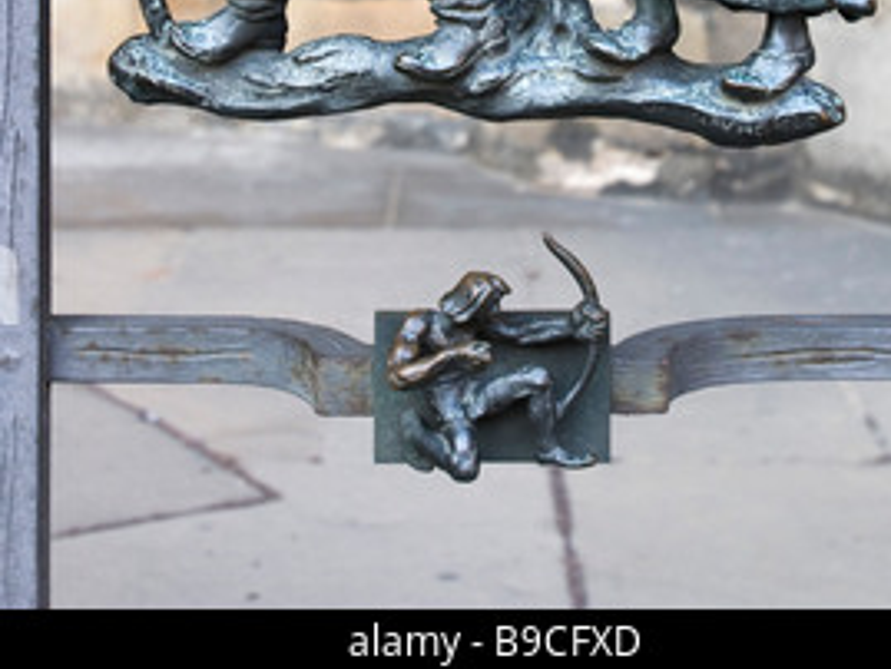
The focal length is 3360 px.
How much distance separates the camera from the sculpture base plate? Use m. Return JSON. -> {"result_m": 1.51}
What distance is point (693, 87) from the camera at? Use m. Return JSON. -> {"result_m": 1.52}
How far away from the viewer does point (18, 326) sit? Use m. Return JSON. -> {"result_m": 1.55}
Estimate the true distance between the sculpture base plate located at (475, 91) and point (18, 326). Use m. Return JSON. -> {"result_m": 0.24}
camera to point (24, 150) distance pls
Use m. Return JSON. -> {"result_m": 1.54}
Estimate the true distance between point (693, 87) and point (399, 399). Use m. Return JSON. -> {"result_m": 0.20}
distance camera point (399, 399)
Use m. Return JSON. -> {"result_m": 1.54}
